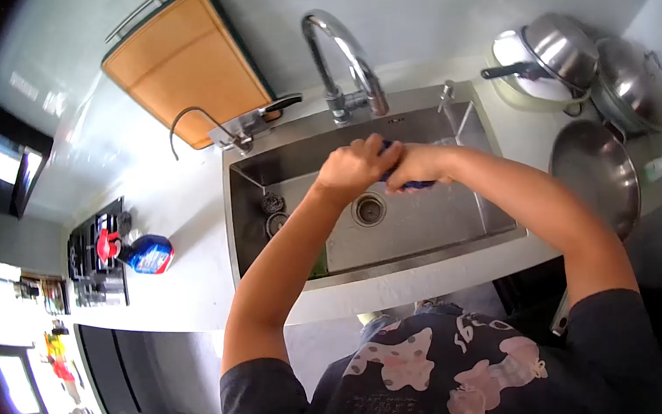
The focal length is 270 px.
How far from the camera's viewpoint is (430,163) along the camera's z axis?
328mm

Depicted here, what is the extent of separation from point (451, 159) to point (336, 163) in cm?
14.8

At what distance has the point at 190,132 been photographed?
683 millimetres

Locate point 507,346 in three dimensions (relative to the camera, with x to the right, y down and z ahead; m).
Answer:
(0.170, 0.143, 0.200)

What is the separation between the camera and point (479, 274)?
1.663 feet

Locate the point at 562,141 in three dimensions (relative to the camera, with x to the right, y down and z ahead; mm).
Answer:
(576, -173, 480)

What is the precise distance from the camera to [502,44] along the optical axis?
1.524ft

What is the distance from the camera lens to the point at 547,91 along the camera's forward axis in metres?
0.43

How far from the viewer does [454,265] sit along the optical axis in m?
0.52

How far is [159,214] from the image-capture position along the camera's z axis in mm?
776

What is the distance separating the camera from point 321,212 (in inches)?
13.53

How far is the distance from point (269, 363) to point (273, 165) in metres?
0.83

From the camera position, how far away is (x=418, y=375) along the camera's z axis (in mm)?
273

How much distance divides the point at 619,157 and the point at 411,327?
2.227ft

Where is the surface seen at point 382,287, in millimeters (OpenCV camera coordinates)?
(109, 177, 567)

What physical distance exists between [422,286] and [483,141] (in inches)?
16.14
